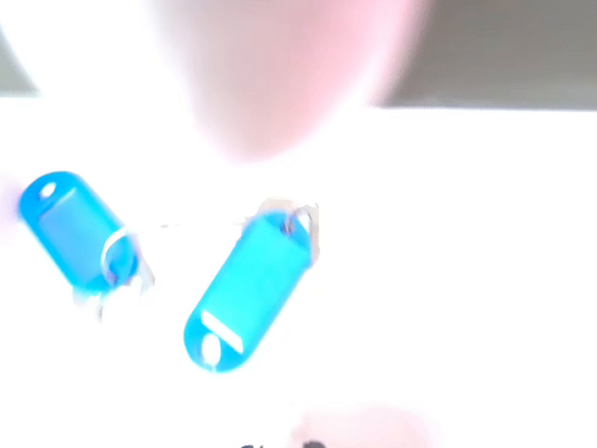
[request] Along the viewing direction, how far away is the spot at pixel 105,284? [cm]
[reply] 13.1
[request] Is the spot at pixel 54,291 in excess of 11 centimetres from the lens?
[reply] Yep
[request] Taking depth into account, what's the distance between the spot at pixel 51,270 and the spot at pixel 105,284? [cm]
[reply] 2.2
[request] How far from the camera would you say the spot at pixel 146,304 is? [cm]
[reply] 13.3
